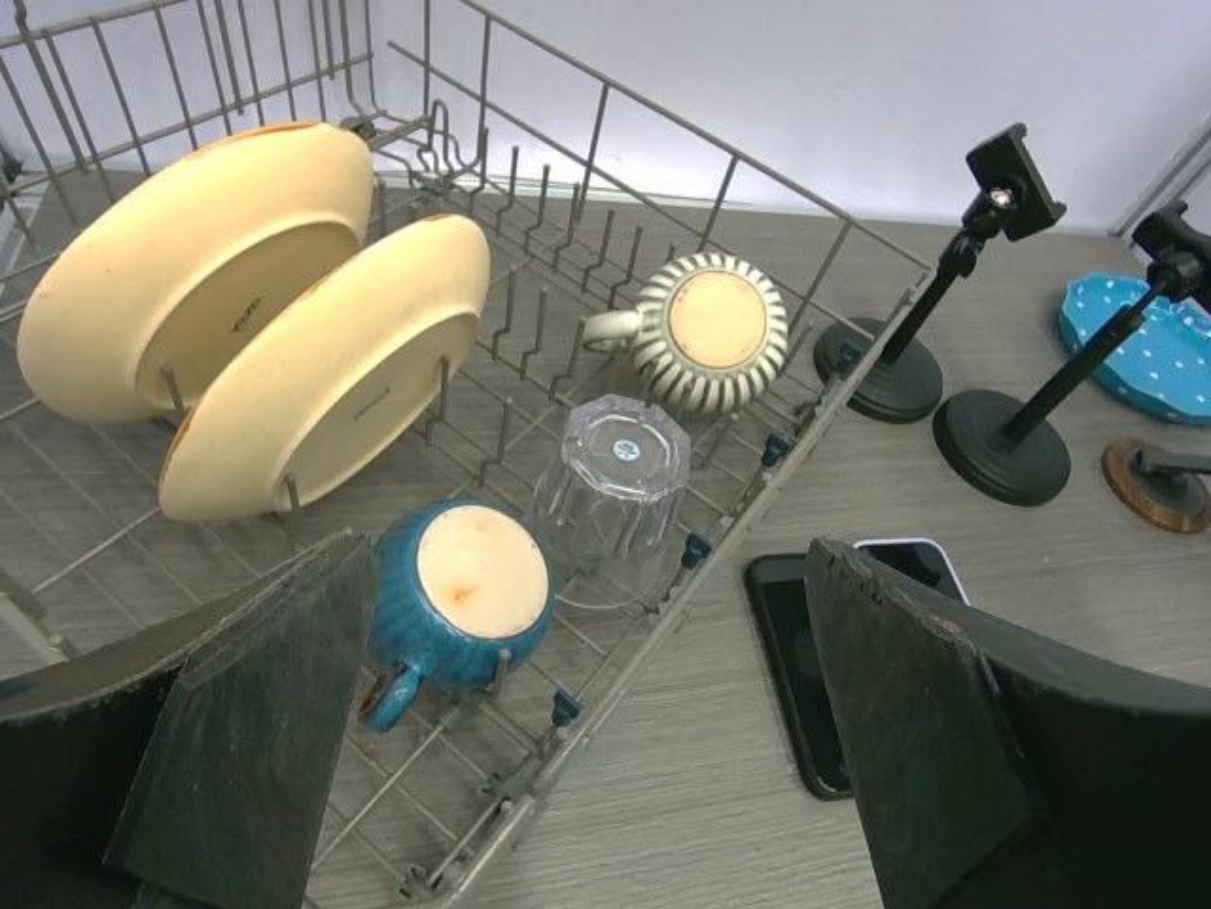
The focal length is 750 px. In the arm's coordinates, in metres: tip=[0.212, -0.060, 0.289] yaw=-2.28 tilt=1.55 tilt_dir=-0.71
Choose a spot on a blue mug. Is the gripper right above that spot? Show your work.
Blue mug: pixel (464, 572)
Spot straight below the gripper: (492, 827)
Offset right in the picture: about -0.026 m
Offset up in the picture: about 0.078 m
Picture right, in the arm's axes = (cos(yaw), sin(yaw)) = (cos(-2.28), sin(-2.28)) = (-0.651, -0.759)
Picture up, in the arm's axes = (-sin(yaw), cos(yaw)) = (0.759, -0.651)
Move = offset right * picture right + offset up * picture up = -0.026 * (-0.651, -0.759) + 0.078 * (0.759, -0.651) = (0.076, -0.031) m
Target = tip + move = (0.212, -0.060) + (0.076, -0.031) = (0.288, -0.091) m
Distance to move = sqrt(0.076^2 + (-0.031)^2) = 0.082 m
Lined up (within 0.02 m)? 0.082 >= 0.02, so no
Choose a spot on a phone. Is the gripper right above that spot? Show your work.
Phone: pixel (776, 578)
Spot straight below the gripper: (492, 827)
Offset right in the picture: about 0.169 m
Offset up in the picture: about 0.155 m
Picture right, in the arm's axes = (cos(yaw), sin(yaw)) = (cos(-2.28), sin(-2.28)) = (-0.651, -0.759)
Picture up, in the arm's axes = (-sin(yaw), cos(yaw)) = (0.759, -0.651)
Move = offset right * picture right + offset up * picture up = 0.169 * (-0.651, -0.759) + 0.155 * (0.759, -0.651) = (0.008, -0.229) m
Target = tip + move = (0.212, -0.060) + (0.008, -0.229) = (0.220, -0.289) m
Distance to move = sqrt(0.008^2 + (-0.229)^2) = 0.229 m
Lined up (within 0.02 m)? 0.229 >= 0.02, so no
